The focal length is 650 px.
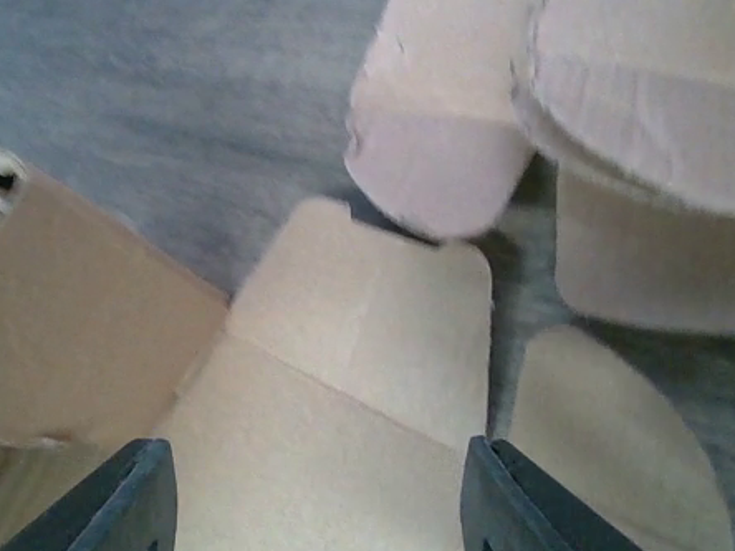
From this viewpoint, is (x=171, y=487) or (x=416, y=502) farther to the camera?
(x=416, y=502)

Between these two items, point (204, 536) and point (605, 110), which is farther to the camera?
point (204, 536)

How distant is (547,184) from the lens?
17.4cm

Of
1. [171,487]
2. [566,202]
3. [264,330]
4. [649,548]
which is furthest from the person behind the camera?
[264,330]

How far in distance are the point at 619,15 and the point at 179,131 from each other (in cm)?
14.6

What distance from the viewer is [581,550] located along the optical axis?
0.210ft

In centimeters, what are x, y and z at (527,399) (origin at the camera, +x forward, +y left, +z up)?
(15.9, -3.8, -2.9)

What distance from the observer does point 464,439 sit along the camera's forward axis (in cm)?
16.1

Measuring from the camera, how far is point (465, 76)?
0.188 metres

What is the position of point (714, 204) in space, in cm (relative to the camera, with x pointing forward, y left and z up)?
(12.1, -6.2, 1.3)

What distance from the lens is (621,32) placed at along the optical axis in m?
0.165

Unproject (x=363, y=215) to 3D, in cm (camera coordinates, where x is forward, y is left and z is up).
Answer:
(19.1, 0.1, 1.8)

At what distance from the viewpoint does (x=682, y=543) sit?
0.460ft

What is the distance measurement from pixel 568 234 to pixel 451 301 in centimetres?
3.4

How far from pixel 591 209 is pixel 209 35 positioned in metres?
0.159

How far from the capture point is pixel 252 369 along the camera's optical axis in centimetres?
18.7

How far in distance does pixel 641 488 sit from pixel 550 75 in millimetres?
96

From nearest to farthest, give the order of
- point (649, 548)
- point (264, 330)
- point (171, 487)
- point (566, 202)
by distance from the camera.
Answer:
1. point (171, 487)
2. point (649, 548)
3. point (566, 202)
4. point (264, 330)

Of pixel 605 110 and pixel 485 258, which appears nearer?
pixel 605 110

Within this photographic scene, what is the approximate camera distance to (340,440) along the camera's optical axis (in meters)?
0.172

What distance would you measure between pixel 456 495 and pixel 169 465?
0.086 m

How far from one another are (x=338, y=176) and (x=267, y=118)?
0.125 feet

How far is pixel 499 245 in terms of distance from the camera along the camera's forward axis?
0.570 ft
